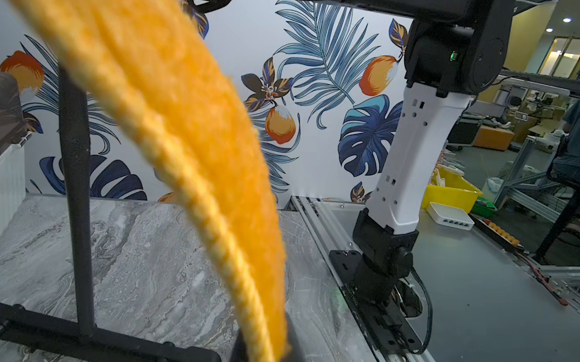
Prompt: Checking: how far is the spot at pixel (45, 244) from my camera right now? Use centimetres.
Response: ~44.8 cm

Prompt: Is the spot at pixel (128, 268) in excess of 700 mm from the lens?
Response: no

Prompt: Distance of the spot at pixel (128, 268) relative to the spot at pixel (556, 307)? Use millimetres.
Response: ~827 mm

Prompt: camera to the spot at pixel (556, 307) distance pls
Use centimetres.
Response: ~65.8 cm

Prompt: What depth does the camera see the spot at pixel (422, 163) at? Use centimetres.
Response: ~40.1 cm

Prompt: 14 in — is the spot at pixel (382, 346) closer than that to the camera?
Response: no

